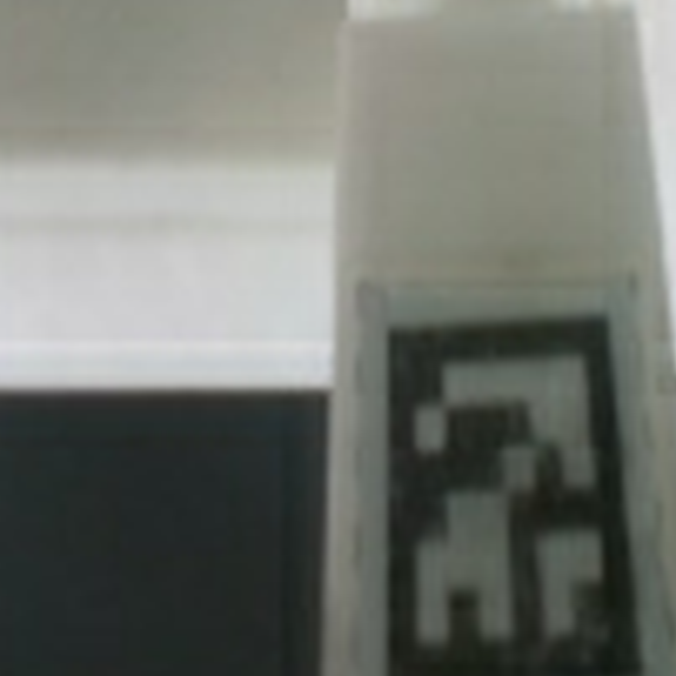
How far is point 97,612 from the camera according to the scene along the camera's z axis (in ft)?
0.832

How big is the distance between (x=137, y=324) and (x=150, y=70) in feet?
0.074

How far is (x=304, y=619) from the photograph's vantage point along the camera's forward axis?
254mm

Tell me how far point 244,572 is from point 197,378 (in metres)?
0.078

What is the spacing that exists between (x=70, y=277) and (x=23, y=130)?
0.014 metres

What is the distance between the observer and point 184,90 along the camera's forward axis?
6.31 inches

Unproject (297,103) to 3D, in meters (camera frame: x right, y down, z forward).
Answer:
(-0.006, -0.020, 0.159)

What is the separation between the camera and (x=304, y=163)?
6.10 inches

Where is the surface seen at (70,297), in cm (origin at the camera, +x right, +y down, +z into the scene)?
(-4.0, -0.4, 16.6)

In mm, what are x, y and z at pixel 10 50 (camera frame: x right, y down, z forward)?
(-49, -24, 164)

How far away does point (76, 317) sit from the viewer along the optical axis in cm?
16.7

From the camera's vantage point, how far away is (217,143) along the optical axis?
0.156 meters

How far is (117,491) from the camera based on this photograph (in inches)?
9.24

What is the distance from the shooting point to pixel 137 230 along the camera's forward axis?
160mm

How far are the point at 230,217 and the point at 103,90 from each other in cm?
2.2

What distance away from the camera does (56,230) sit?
0.160 meters
